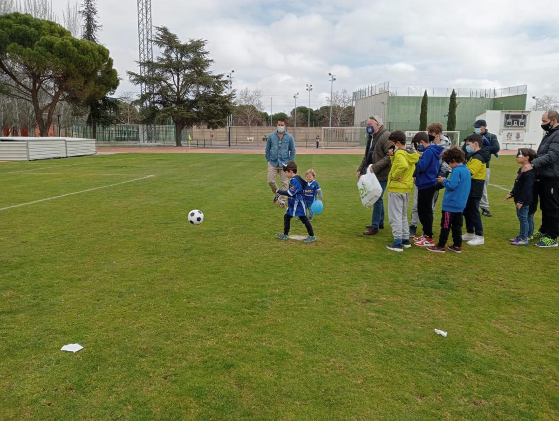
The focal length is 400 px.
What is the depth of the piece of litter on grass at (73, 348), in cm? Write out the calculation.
Endpoints: (60, 348), (83, 348)
True size ≈ 18.3 cm
Size in the image = 83 − 60 = 23 px
Distance = focal length × true size / size in the image = 400 × 18.3 / 23 = 318.3 cm
